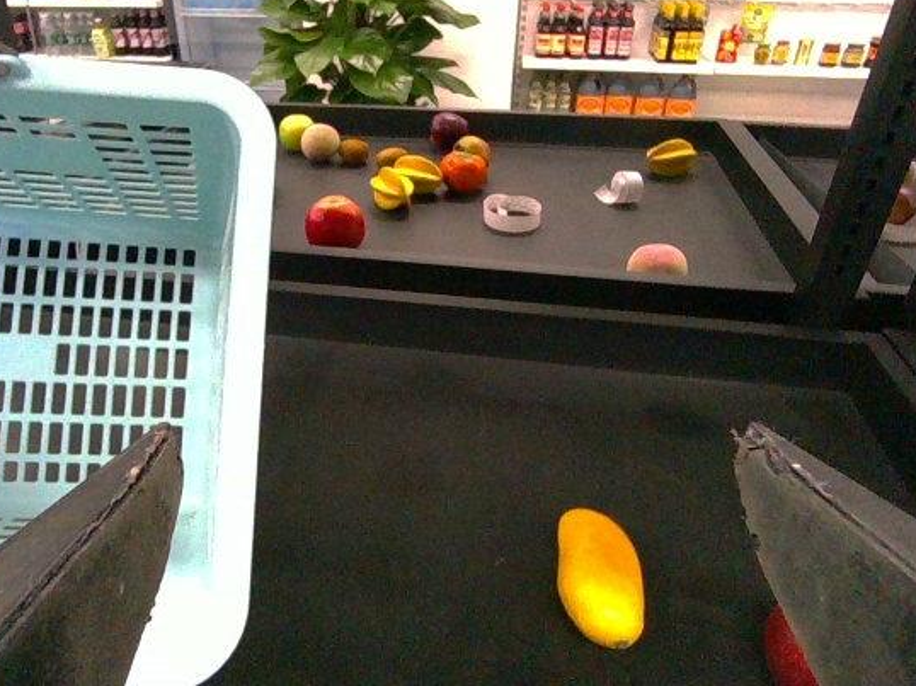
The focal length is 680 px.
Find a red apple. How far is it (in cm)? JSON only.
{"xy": [337, 222], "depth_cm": 104.4}
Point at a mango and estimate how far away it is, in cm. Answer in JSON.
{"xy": [600, 574], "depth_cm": 51.4}
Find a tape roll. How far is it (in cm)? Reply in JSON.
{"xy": [515, 215], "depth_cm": 114.9}
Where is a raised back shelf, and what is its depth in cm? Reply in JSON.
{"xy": [557, 234], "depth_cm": 112.1}
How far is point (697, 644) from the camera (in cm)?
51.6
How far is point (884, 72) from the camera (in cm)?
62.7
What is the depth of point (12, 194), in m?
0.410
